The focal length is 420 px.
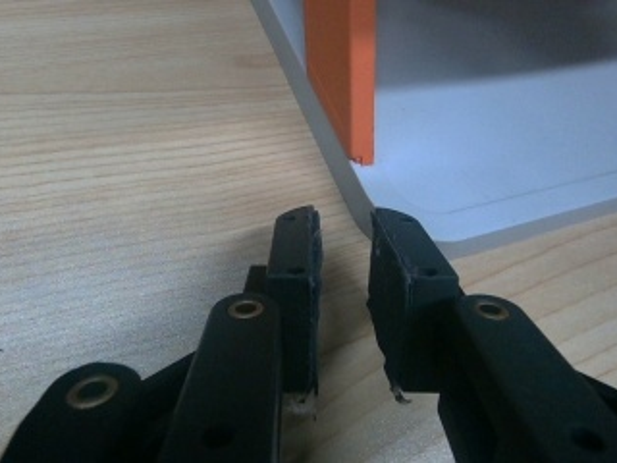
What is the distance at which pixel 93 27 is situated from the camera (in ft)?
0.48

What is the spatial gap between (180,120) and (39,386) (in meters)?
0.08

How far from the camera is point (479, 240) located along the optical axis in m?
0.12

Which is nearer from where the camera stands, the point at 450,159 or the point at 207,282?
the point at 207,282

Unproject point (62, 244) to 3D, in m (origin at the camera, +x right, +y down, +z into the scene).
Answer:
(-0.062, 0.003, 0.105)

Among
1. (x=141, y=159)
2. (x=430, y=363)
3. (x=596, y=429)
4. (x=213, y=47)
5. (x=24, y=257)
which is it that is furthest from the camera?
(x=213, y=47)

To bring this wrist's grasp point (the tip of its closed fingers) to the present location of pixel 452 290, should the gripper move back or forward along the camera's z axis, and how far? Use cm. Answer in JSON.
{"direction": "back", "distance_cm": 4.1}

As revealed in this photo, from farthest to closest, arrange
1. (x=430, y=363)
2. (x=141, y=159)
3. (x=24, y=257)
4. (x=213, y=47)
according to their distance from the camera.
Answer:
(x=213, y=47), (x=141, y=159), (x=24, y=257), (x=430, y=363)

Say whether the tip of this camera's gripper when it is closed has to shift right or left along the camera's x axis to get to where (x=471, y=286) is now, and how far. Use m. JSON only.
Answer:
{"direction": "right", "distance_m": 0.038}

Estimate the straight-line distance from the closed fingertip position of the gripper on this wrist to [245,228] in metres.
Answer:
0.03

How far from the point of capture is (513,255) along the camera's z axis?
12.8 cm

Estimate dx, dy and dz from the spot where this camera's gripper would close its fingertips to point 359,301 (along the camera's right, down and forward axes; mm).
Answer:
(5, 11, -2)

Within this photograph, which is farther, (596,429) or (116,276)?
(116,276)

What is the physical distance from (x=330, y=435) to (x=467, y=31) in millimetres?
163

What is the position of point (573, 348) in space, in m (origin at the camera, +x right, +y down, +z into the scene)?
(0.073, 0.032, 0.115)

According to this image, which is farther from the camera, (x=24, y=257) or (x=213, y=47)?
(x=213, y=47)

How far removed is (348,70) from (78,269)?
3.38 inches

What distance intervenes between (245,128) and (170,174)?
0.096 ft

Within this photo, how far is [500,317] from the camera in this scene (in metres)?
0.07

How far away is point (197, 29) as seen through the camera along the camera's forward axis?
0.507 ft

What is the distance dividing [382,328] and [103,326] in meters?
0.06

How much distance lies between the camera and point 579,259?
132 mm

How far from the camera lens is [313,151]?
0.14 metres

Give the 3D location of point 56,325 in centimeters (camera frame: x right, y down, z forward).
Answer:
(-5.8, 2.2, 9.5)

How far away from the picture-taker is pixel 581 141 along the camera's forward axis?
150 millimetres

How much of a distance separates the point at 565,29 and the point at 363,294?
16.2 cm

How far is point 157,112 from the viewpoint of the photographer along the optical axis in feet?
0.43
